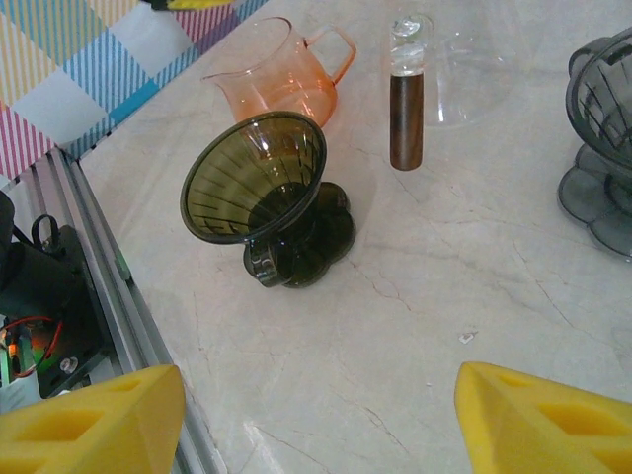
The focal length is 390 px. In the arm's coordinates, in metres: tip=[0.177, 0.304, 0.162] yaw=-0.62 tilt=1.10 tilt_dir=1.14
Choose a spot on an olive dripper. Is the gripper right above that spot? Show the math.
Olive dripper: at (260, 193)
Where the gripper would land: (415, 452)
Gap right in the image ≈ -0.085 m
Gap up in the image ≈ 0.178 m
Image right, in the arm's axes = (cos(yaw), sin(yaw)) = (cos(-0.62), sin(-0.62)) = (0.814, -0.581)
Image up, in the arm's axes = (-sin(yaw), cos(yaw)) = (0.581, 0.814)
Move = gap right × image right + gap up × image up = -0.085 × (0.814, -0.581) + 0.178 × (0.581, 0.814) = (0.034, 0.194) m
Goal = tip + move = (0.177, 0.304) + (0.034, 0.194) = (0.211, 0.498) m
Distance to move = √(0.034² + 0.194²) = 0.197 m
Lined up (within 0.02 m)? 0.197 ≥ 0.02, so no
